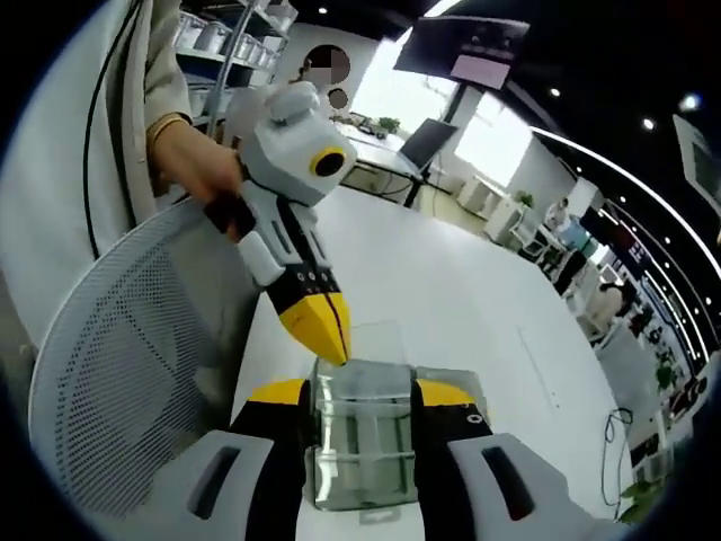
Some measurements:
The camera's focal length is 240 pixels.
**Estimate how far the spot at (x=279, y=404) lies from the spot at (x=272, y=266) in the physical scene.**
3 inches.

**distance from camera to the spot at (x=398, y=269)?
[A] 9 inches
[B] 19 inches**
B

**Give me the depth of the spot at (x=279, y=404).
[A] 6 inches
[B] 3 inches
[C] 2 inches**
B

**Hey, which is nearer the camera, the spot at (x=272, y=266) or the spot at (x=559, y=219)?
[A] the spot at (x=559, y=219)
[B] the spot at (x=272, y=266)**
B

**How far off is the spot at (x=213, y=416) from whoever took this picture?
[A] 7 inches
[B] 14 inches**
A

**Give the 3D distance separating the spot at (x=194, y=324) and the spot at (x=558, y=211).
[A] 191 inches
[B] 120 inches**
A

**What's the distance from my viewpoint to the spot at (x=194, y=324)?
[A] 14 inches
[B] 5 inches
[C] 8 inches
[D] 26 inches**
C

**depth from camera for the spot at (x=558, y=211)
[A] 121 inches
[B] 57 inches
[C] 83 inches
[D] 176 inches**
A

